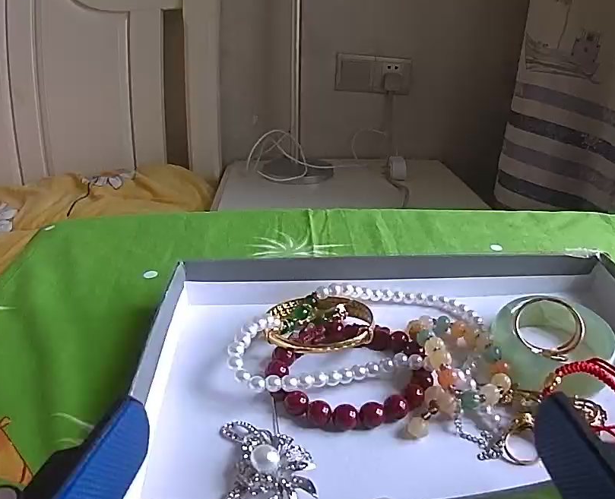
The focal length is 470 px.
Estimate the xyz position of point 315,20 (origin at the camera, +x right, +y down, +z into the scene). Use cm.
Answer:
(1.0, -50.6, 94.9)

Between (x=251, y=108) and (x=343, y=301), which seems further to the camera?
(x=251, y=108)

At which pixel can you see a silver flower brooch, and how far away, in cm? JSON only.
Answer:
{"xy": [268, 465], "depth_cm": 16.7}

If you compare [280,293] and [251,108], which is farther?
[251,108]

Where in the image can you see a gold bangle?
(314, 320)

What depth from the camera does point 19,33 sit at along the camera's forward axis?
2.821ft

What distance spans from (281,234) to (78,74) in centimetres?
83.5

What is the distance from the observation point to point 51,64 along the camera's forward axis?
90.5 centimetres

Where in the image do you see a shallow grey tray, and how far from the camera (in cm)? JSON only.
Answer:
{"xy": [162, 332], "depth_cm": 22.9}

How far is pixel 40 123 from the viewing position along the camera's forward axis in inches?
37.88

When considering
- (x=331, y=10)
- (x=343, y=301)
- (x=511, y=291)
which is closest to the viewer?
(x=343, y=301)

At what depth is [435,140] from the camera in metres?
1.085

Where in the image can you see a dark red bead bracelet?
(344, 417)

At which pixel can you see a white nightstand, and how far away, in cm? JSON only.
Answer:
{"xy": [352, 187], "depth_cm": 90.1}

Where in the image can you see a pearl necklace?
(321, 377)

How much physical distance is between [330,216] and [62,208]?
654 millimetres

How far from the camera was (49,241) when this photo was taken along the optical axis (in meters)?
0.374

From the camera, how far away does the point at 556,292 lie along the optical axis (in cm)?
29.5

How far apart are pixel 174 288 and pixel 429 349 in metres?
0.143

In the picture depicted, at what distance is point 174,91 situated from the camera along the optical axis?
3.203ft

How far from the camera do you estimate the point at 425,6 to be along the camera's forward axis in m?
0.941

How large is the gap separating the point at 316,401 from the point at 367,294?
0.097m

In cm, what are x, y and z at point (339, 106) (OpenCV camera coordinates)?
(7.0, -32.8, 104.0)
